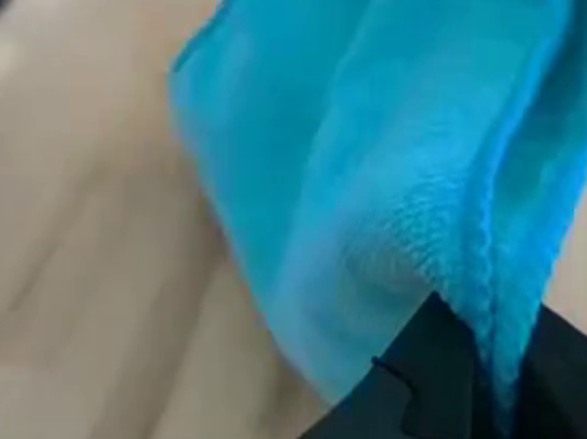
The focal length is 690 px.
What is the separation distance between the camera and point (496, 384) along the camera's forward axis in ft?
0.263

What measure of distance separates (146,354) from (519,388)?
24.1cm

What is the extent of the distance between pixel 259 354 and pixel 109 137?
14.1 cm

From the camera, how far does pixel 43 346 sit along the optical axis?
0.297m

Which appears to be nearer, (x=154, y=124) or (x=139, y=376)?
(x=139, y=376)

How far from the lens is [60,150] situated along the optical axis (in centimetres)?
35.9

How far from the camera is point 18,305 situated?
0.307 meters

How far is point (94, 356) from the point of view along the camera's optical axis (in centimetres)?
29.7

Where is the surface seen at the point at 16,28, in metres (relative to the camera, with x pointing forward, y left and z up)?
(0.405, 0.151, 0.106)

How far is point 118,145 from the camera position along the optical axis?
0.364 metres

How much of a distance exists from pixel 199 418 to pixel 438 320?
0.217 metres

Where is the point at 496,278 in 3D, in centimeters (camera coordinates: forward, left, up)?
(8.6, -2.6, -0.8)

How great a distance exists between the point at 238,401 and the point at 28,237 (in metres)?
0.120

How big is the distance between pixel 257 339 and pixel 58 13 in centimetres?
23.4

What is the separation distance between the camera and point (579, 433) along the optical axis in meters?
0.059

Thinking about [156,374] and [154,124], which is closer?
[156,374]

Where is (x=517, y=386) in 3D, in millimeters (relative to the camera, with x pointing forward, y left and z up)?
(76, -25, -19)

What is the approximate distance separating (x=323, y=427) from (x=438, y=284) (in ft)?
0.123

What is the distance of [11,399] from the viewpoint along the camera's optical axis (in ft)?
0.931

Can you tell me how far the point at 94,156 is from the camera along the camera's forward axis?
359 mm
